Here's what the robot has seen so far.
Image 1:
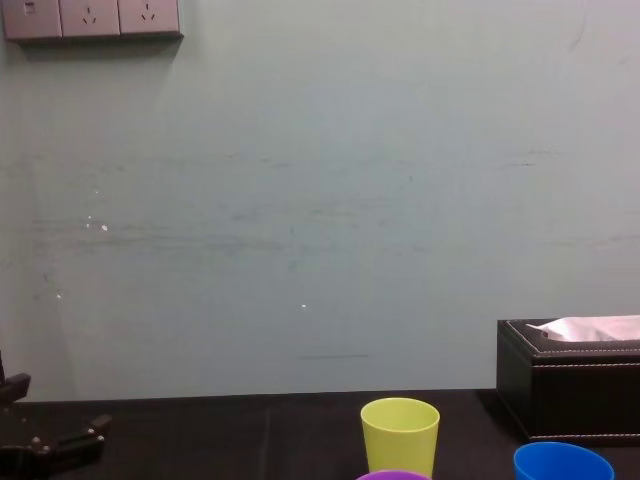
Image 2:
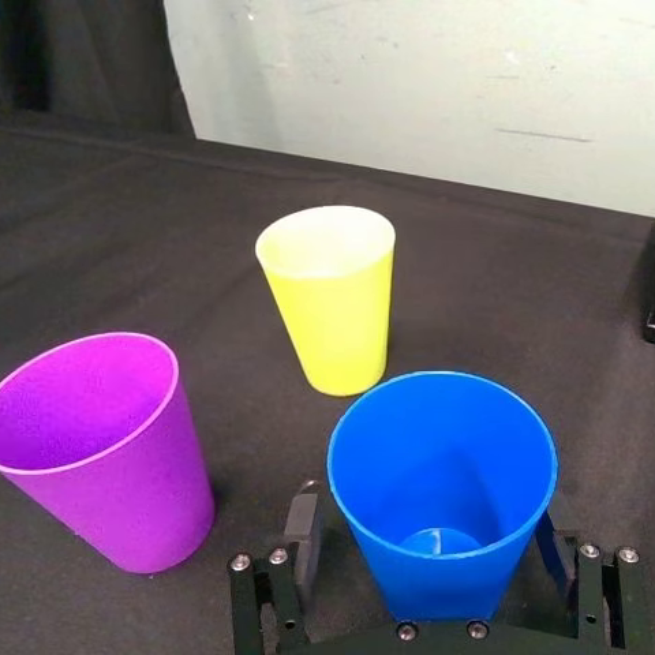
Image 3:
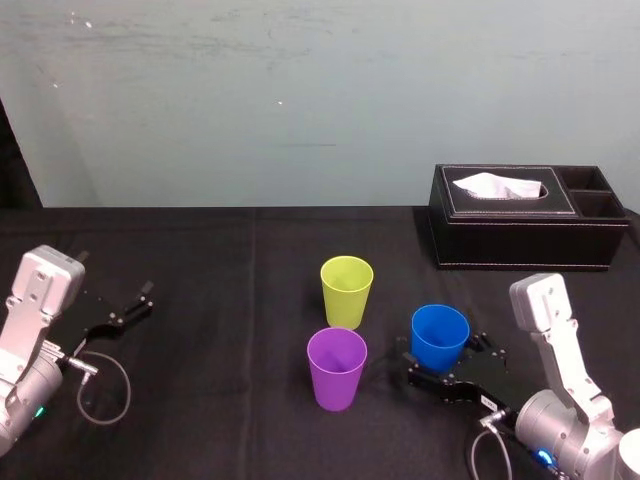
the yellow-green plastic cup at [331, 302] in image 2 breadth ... 0.054m.
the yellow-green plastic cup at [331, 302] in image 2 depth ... 0.233m.
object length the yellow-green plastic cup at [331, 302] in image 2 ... 0.095m.
